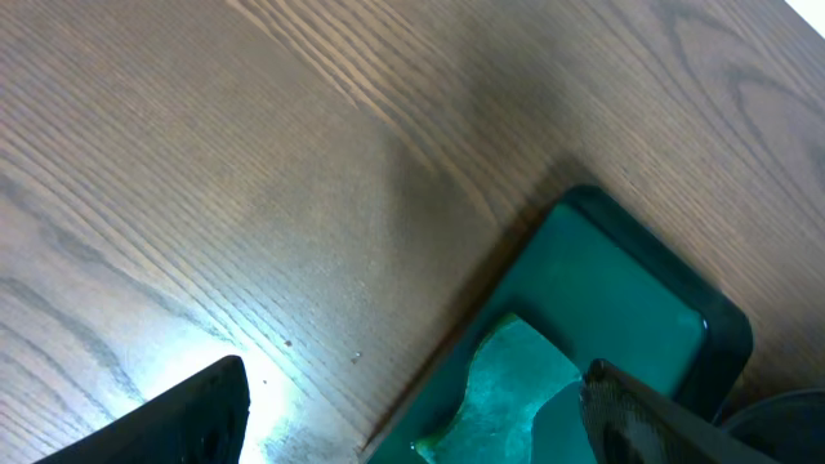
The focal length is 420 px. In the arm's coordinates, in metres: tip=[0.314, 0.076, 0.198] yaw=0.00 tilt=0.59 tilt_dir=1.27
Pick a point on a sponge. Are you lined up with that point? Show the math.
Sponge: at (516, 388)
Spot straight below the gripper: (357, 309)
Error right in the image ≈ 0.105 m
Error up in the image ≈ -0.051 m
Image right, in the arm's axes = (cos(yaw), sin(yaw)) = (cos(0.00), sin(0.00)) = (1.000, 0.000)
Image up, in the arm's axes = (-sin(yaw), cos(yaw)) = (0.000, 1.000)
Move = error right × image right + error up × image up = 0.105 × (1.000, 0.000) + (-0.051) × (0.000, 1.000) = (0.105, -0.051) m
New position = tip + move = (0.314, 0.076) + (0.105, -0.051) = (0.419, 0.025) m
Length of the move = √(0.105² + (-0.051)²) = 0.117 m
Lined up (within 0.02 m)? 0.117 ≥ 0.02, so no
